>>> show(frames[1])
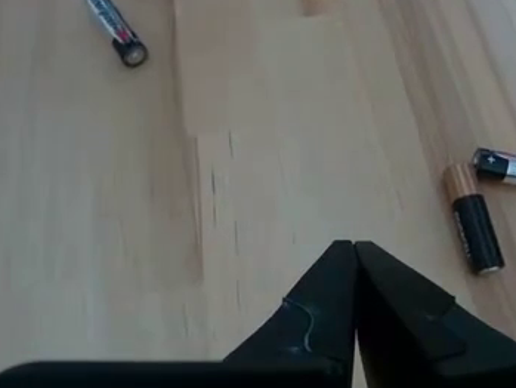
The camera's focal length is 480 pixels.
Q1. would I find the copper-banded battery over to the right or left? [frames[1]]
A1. Right.

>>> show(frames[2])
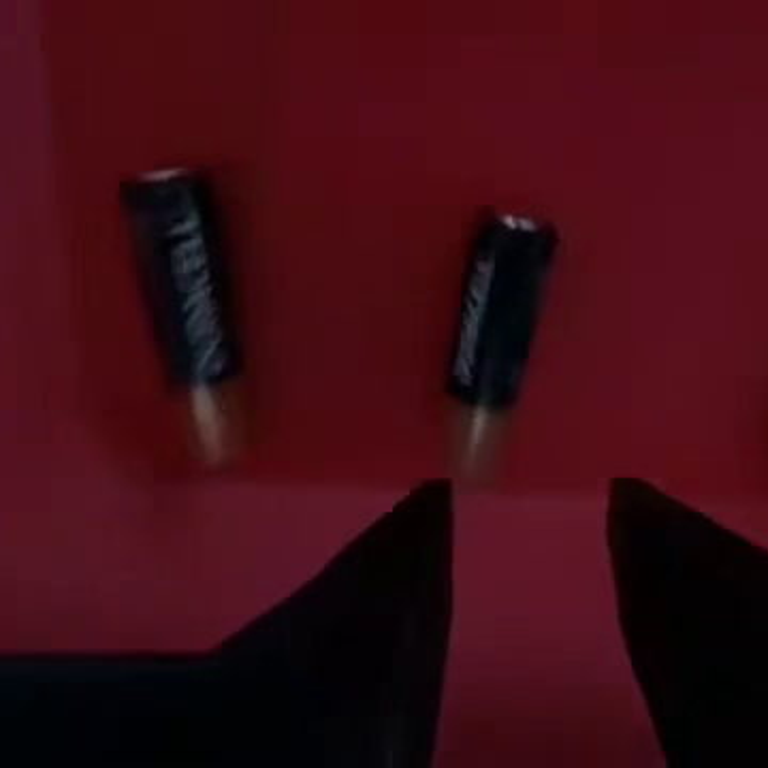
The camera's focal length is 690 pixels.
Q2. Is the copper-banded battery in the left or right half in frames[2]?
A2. Left.

